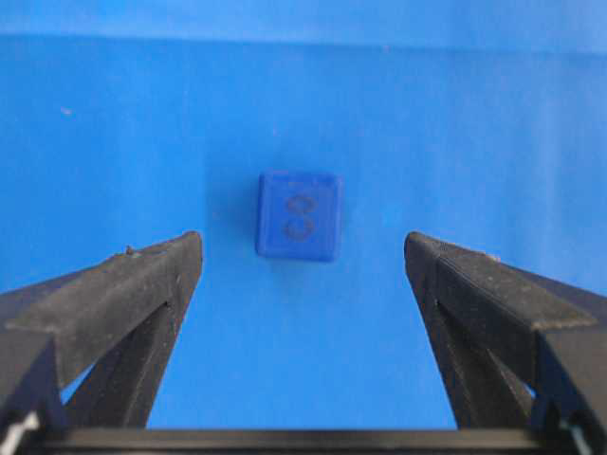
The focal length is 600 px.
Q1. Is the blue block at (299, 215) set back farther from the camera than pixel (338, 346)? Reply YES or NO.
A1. NO

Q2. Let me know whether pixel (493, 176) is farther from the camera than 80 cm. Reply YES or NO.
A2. NO

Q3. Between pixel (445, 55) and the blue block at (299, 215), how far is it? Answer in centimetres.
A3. 11.5 cm

